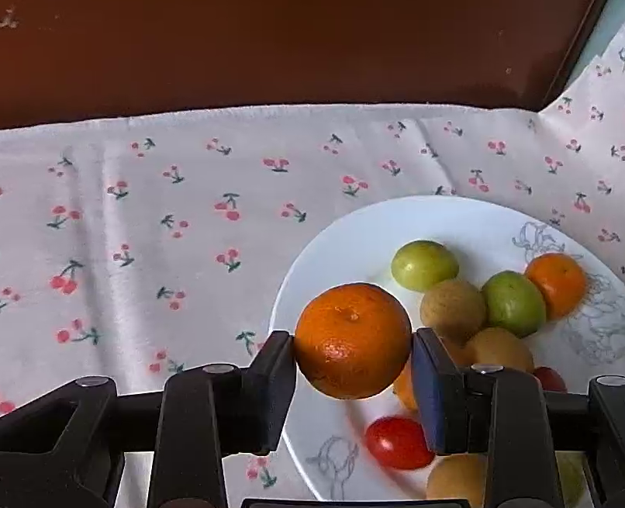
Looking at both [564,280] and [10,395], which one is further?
[564,280]

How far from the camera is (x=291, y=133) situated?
1.082ft

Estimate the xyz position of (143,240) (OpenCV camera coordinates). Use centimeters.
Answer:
(-7.9, -0.5, 26.2)

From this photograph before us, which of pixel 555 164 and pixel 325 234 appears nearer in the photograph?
pixel 325 234

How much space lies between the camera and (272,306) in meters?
0.26

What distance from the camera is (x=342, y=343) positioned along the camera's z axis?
5.50 inches

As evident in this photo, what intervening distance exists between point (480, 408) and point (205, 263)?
0.18 m

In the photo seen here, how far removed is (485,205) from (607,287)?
0.08m

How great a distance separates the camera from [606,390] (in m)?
0.09

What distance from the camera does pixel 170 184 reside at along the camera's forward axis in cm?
28.7

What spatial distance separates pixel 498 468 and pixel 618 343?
0.774 feet

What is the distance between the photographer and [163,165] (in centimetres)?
29.5

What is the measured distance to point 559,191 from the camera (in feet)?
1.16

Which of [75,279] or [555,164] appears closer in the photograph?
[75,279]

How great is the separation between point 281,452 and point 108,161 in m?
0.17

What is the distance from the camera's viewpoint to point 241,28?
0.29 m

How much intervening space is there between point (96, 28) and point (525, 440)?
26.9 cm

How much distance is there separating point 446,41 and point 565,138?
0.403 ft

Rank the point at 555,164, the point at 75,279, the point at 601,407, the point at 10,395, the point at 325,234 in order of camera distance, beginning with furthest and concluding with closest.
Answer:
1. the point at 555,164
2. the point at 325,234
3. the point at 75,279
4. the point at 10,395
5. the point at 601,407

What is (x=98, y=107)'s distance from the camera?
0.984 ft

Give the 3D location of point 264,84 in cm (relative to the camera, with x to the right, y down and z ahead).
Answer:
(-2.9, -9.8, 32.4)

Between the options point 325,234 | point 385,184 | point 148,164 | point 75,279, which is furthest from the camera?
point 385,184

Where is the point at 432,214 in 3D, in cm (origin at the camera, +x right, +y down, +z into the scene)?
(6.2, -2.0, 29.5)
